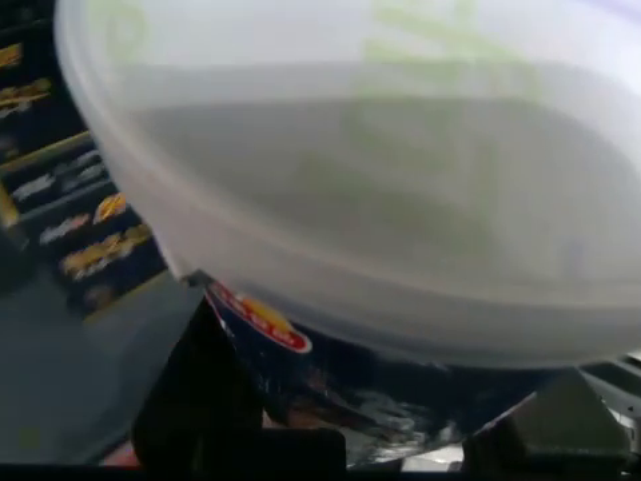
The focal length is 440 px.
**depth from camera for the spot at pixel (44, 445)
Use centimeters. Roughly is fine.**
25 cm

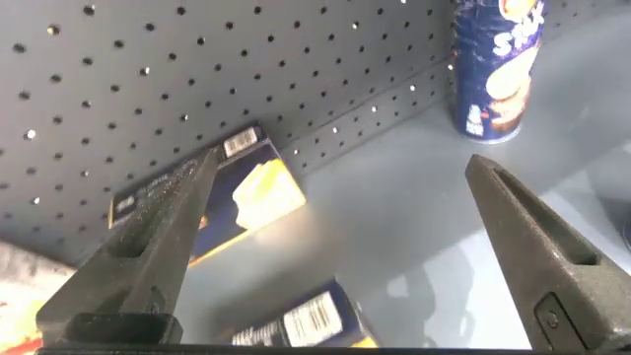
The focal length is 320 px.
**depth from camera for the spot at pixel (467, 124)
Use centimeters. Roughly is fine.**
34 cm

